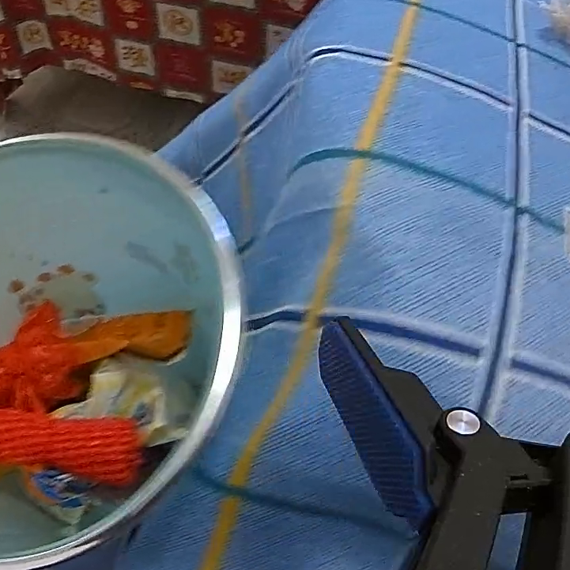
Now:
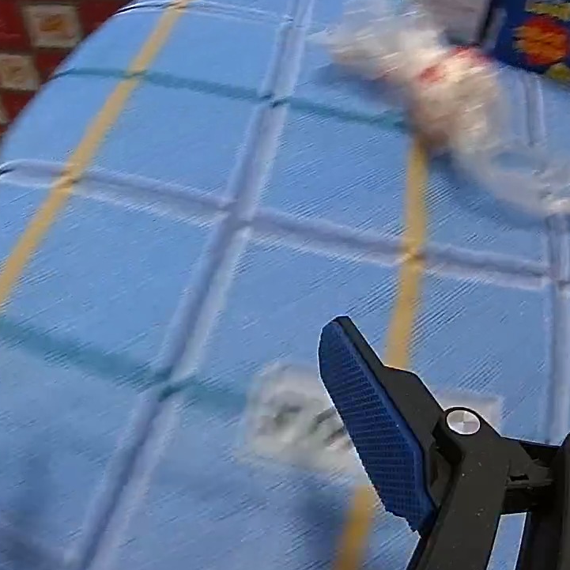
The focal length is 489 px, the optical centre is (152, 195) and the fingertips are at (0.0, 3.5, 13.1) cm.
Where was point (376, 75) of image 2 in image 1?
out of view
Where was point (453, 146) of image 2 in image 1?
out of view
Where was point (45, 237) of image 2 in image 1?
[393, 99]
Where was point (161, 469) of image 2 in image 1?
[530, 265]
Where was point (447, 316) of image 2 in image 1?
out of view
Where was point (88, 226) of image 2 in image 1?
[425, 96]
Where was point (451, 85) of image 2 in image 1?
out of view
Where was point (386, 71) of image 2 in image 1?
out of view
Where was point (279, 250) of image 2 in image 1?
[549, 137]
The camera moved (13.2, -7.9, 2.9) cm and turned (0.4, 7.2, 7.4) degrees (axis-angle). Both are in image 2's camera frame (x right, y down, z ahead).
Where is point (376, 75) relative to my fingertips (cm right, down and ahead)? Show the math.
In image 1: out of view, so can't triangulate
Depth ≈ 23.4 cm
Right of the camera ≈ 11.9 cm
Down from the camera ≈ -6.3 cm
From the fingertips = (right, down, depth) - fingertips = (11.9, -6.3, 23.4) - (0.0, 3.5, 13.1) = (11.9, -9.8, 10.3) cm
Is that point where the fingertips would close? no
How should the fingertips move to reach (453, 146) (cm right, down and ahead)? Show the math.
In image 1: out of view, so can't triangulate
Depth ≈ 19.4 cm
Right of the camera ≈ 13.9 cm
Down from the camera ≈ -2.2 cm
From the fingertips = (right, down, depth) - fingertips = (13.9, -2.2, 19.4) - (0.0, 3.5, 13.1) = (13.9, -5.7, 6.3) cm
Is that point where the fingertips would close? no
